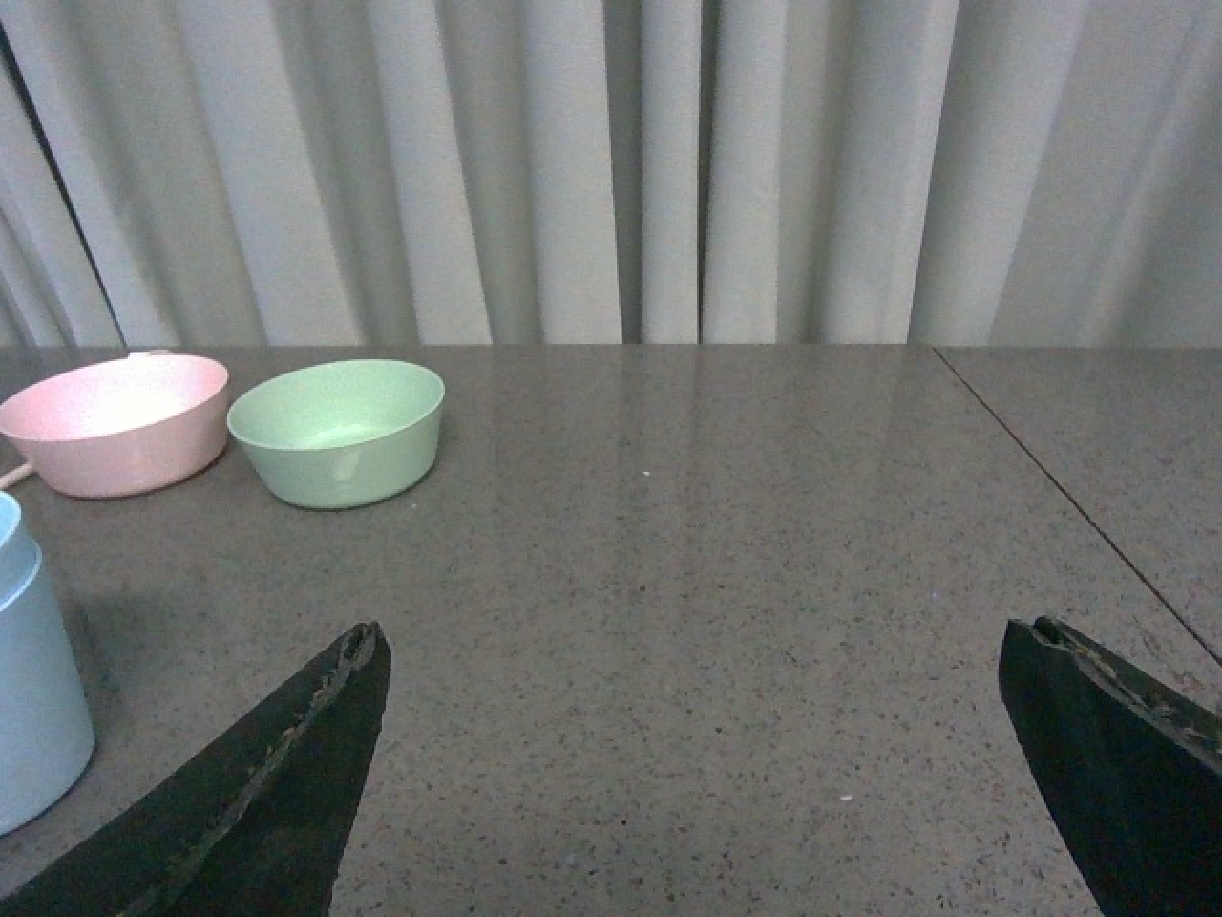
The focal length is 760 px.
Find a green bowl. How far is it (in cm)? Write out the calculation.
Pixel: (340, 457)
Endpoints: (231, 433), (438, 433)
Span in pixels = 438 - 231 = 207 px
Real span ≈ 10.9 cm
Depth = focal length * real span / span in pixels = 760 * 10.9 / 207 = 40.0 cm
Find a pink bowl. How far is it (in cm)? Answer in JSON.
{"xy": [134, 440], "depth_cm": 40.7}
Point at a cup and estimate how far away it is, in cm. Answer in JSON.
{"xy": [44, 715], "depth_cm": 24.4}
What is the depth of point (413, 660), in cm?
31.7
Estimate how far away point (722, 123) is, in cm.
54.5
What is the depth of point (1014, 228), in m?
0.594
